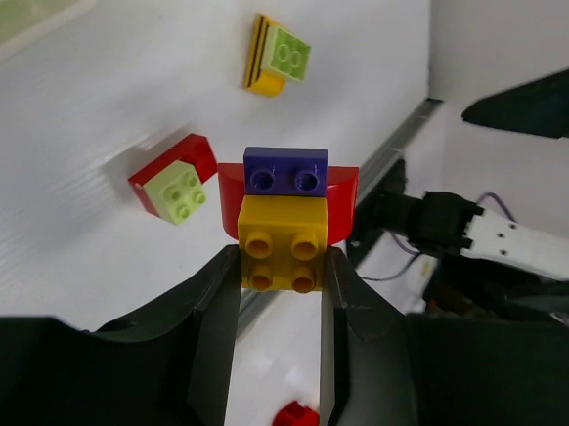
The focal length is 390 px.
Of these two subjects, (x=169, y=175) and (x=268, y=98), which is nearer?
(x=169, y=175)

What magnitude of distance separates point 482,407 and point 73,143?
0.843ft

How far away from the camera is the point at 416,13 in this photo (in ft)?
1.818

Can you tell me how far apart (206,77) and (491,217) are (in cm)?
39.4

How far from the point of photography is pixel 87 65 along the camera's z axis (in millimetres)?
229

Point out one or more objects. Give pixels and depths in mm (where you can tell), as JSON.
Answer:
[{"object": "purple brick", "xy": [285, 171], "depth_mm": 143}, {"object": "yellow brick", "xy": [281, 254]}]

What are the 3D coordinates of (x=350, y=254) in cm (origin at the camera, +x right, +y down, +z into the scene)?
(9.9, 6.2, 57.4)

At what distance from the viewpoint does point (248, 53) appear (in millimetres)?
325

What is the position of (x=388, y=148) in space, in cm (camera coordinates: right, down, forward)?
(16.3, -10.2, 59.8)

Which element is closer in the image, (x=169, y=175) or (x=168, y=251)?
(x=169, y=175)

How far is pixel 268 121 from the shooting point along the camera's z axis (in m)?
0.368

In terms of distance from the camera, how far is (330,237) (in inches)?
6.66

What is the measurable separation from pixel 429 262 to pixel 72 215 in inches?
35.06

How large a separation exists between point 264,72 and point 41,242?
0.204 metres

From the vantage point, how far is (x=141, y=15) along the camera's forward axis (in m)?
0.246

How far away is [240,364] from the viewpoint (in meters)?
0.072

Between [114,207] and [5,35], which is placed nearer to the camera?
[5,35]

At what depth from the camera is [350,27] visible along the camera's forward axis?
1.424 feet
